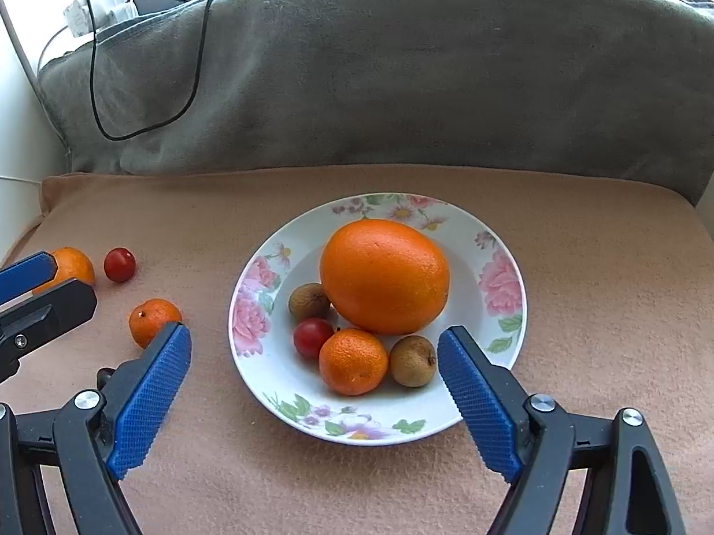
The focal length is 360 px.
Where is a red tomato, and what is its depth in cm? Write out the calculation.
Pixel: (310, 333)
Opposite edges: (299, 354), (322, 319)
Size in pixels = √((322 - 299)² + (354 - 319)²) = 42 px
Real size ≈ 2.5 cm
Depth = focal length × real size / size in pixels = 360 × 2.5 / 42 = 21.4 cm
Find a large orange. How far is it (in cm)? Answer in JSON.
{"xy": [384, 275], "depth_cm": 17.5}
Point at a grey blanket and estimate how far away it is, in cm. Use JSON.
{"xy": [458, 62], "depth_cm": 22.0}
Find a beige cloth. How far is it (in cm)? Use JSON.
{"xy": [262, 518], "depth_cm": 14.1}
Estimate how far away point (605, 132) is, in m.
0.210
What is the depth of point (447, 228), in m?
0.232
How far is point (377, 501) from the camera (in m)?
0.139
